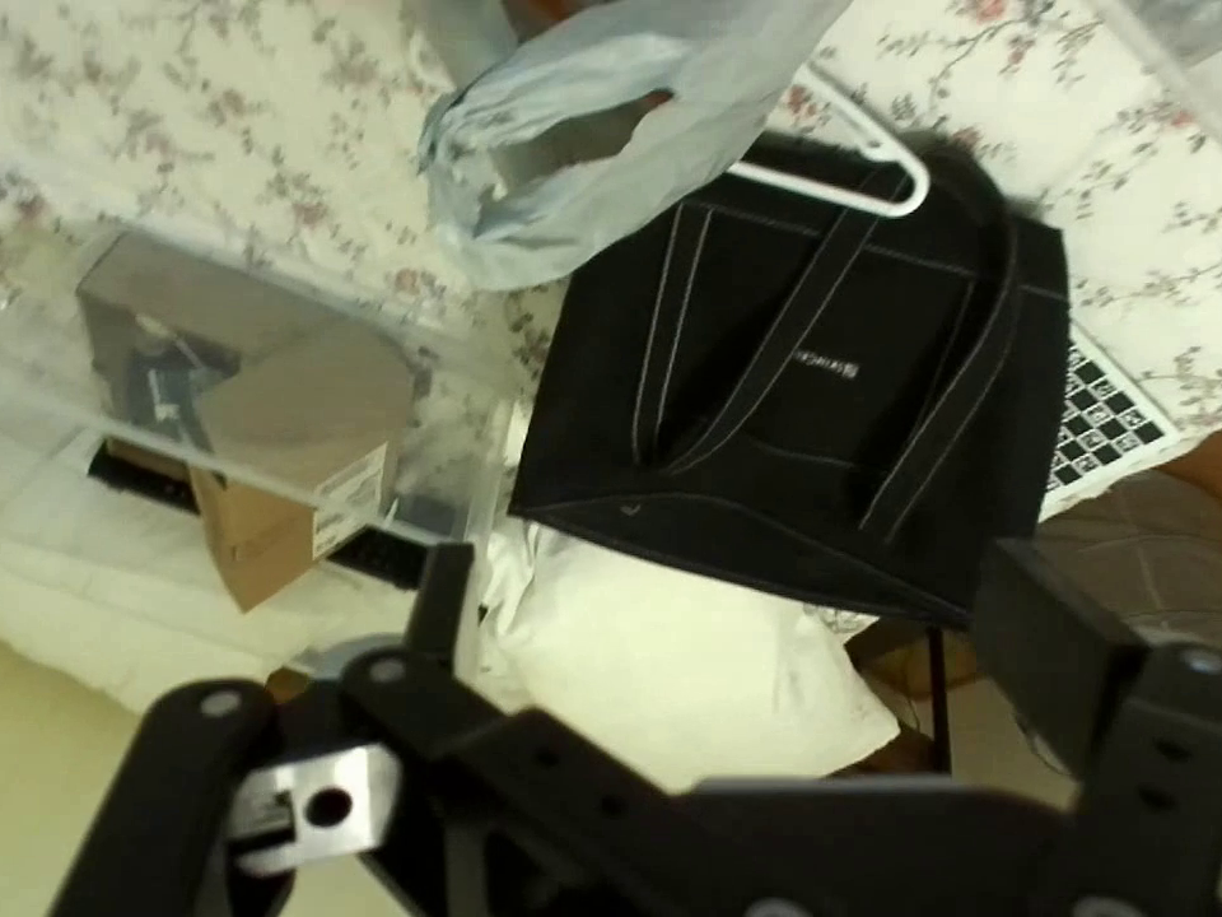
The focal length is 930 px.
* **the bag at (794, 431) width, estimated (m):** 0.420
